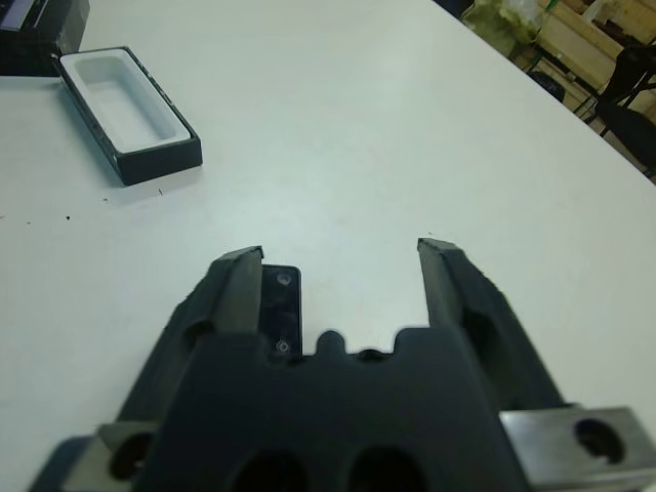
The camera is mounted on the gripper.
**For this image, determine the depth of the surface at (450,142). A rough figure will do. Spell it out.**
thirty-one centimetres

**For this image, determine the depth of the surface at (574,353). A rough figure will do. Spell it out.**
twenty-two centimetres

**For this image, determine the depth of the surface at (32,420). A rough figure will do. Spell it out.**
twelve centimetres

